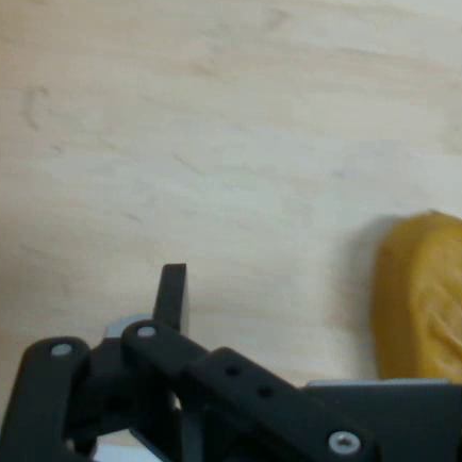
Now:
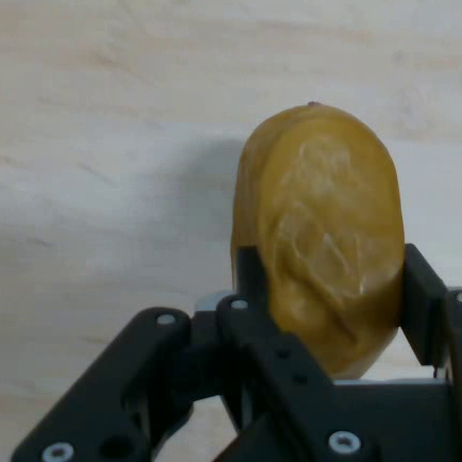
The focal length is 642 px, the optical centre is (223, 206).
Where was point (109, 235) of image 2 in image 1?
[194, 218]
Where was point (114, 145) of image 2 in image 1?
[204, 141]
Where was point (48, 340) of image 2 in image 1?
[135, 304]
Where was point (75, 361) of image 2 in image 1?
hidden
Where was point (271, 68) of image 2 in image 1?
[344, 87]
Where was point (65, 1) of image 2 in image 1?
[171, 17]
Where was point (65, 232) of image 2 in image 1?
[157, 213]
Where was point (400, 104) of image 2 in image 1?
[453, 126]
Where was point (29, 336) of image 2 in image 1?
[119, 300]
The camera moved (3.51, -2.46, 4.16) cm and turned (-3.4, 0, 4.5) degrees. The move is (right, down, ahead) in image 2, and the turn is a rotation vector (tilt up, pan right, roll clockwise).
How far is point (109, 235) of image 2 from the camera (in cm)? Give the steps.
Match in image 1: (194, 218)
Lens distortion: small
Without the rotation = (194, 218) rotated by (3.4, 0, -4.5) degrees = (194, 182)
Parallax in x = 194 − 109 = 85 px
Pixels from centre = 194 − 223 = -29 px
Depth = (focal length × move right − pixels from centre × move ahead) / parallax = (642 × 3.51 − (-29) × 4.16) / 85 = (2253.42 − (-120.64)) / 85 = 2374.06 / 85 = 27.9 cm
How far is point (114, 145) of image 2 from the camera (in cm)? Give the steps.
Match in image 1: (204, 141)
Lens distortion: small
Without the rotation = (204, 141) rotated by (3.4, 0, -4.5) degrees = (197, 104)
Parallax in x = 197 − 114 = 83 px
Pixels from centre = 197 − 223 = -26 px
Depth = (focal length × move right − pixels from centre × move ahead) / parallax = (642 × 3.51 − (-26) × 4.16) / 83 = (2253.42 − (-108.16)) / 83 = 2361.58 / 83 = 28.5 cm
